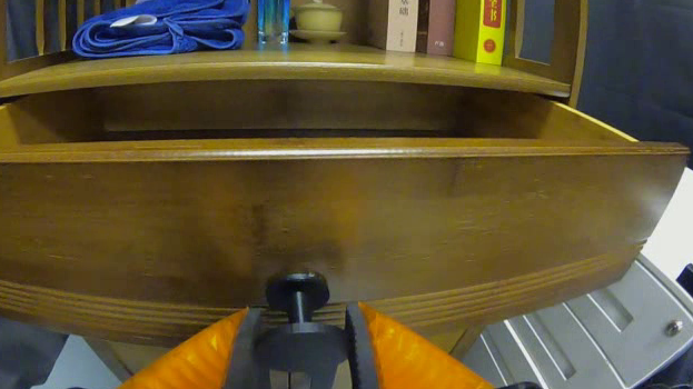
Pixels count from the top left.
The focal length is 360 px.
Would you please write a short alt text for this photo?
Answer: An orange-fingered gripper at the black knob of an open wooden drawer, below a shelf with books, a blue cloth and a cup.
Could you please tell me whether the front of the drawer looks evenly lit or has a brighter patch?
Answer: The drawer front has a brighter, warm-coloured patch near its middle.
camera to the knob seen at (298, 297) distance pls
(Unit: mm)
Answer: ~135 mm
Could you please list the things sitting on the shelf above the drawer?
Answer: Blue cloth, blue glass item, lidded cup, books
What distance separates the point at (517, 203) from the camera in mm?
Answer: ~146 mm
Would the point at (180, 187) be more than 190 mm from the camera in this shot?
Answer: No
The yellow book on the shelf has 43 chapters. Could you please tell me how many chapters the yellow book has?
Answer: The yellow book has 43 chapters.
